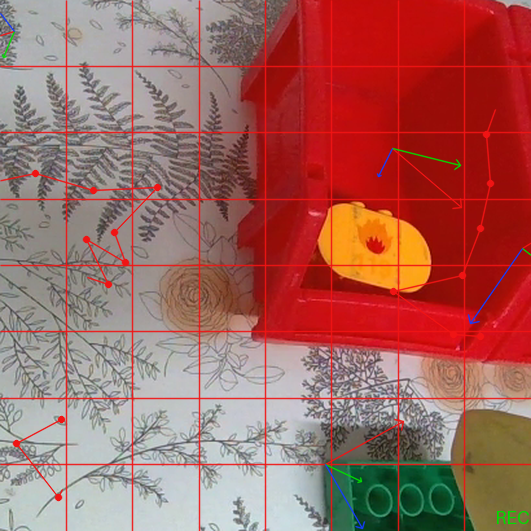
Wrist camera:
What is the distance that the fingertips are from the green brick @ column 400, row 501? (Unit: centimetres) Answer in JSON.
{"value_cm": 17.5}
